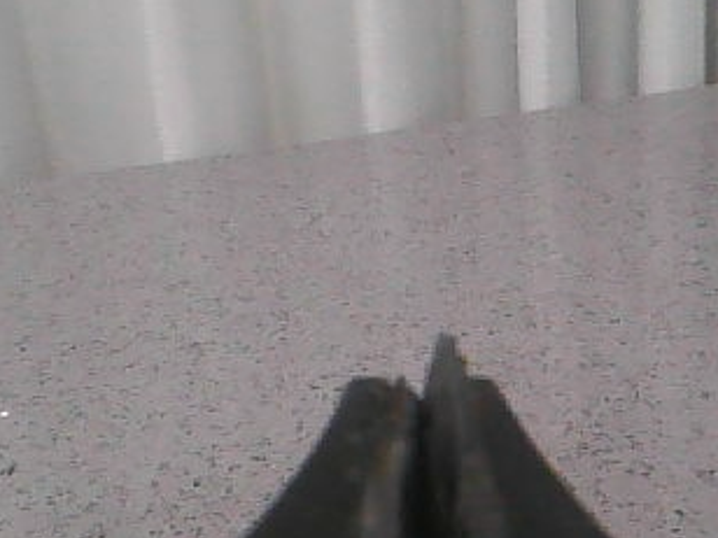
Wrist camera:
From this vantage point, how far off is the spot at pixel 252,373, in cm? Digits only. 48.9
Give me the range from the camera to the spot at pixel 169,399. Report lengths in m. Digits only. 0.477
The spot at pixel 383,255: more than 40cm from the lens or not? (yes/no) yes
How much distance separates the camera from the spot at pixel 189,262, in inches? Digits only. 23.6
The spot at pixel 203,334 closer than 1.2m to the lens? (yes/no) yes
